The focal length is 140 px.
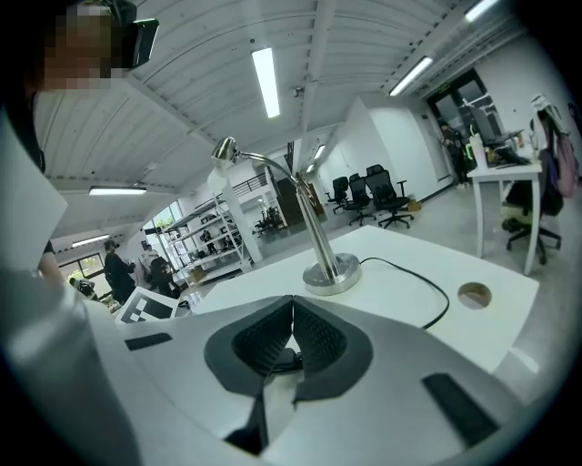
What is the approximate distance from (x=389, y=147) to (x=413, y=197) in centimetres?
123.2

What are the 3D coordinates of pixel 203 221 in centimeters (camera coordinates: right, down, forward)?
(-231.7, -24.2, 323.4)

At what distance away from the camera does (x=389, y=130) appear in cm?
224.8

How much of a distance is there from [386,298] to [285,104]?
3.224 metres

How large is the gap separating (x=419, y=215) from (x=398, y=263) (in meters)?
2.962

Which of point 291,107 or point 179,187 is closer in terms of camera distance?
point 291,107

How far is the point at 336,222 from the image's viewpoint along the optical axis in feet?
12.698

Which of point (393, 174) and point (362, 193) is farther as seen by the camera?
point (362, 193)

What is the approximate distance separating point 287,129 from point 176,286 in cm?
451.7

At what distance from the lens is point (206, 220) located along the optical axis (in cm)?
324.4

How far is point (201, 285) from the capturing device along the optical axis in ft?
11.209

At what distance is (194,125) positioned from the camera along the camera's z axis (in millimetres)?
1632

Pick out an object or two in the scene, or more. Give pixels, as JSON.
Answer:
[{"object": "black cord", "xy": [447, 299]}]

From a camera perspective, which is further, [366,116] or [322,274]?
[366,116]

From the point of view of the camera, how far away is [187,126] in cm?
146.4

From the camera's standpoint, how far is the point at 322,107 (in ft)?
8.226

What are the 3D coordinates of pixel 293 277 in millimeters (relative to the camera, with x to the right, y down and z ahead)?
(5, 152, 437)

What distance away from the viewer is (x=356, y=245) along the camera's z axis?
17.96 inches
